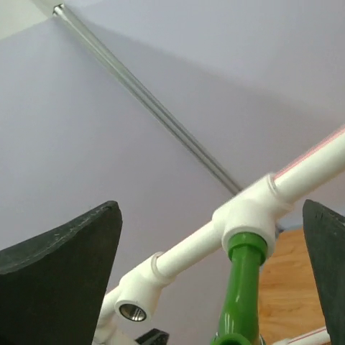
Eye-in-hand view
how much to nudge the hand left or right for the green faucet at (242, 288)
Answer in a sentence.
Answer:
Seen from the wrist camera, the green faucet at (242, 288) is offset from the fingertips by 2.3 centimeters to the right.
